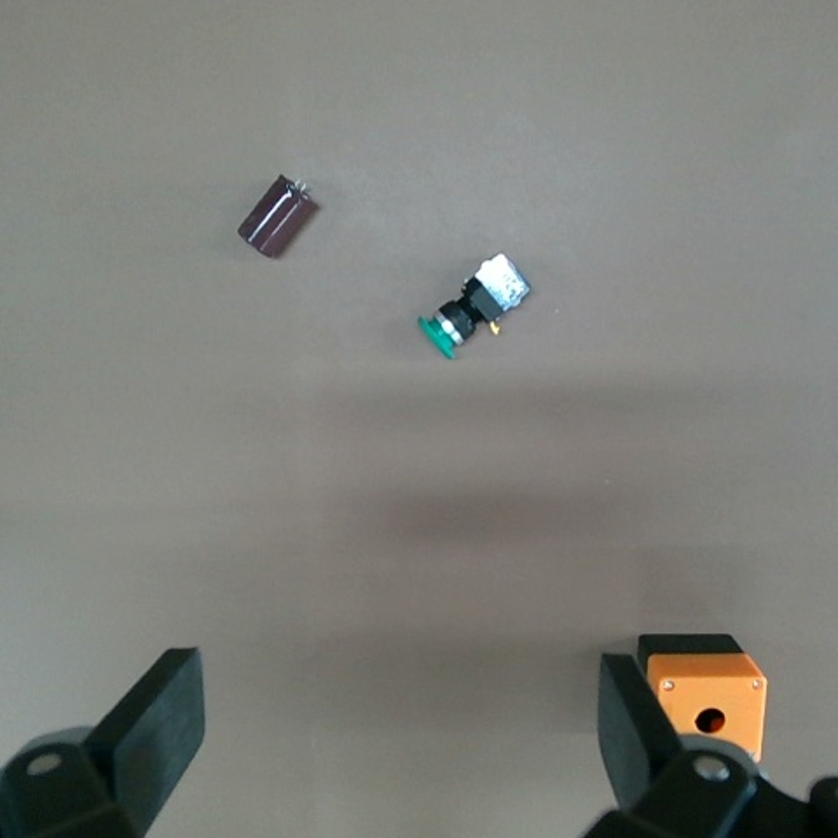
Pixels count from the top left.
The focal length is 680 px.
Estimate the straight-line distance from the gripper tips to the orange box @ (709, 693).
It's 0.403 meters.
